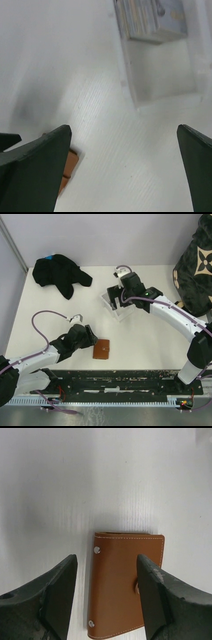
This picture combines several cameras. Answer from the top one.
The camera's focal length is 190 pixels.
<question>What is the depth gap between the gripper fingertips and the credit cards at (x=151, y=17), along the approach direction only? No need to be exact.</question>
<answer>~16 centimetres</answer>
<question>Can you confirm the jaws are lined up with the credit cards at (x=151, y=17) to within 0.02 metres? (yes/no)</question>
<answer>no</answer>
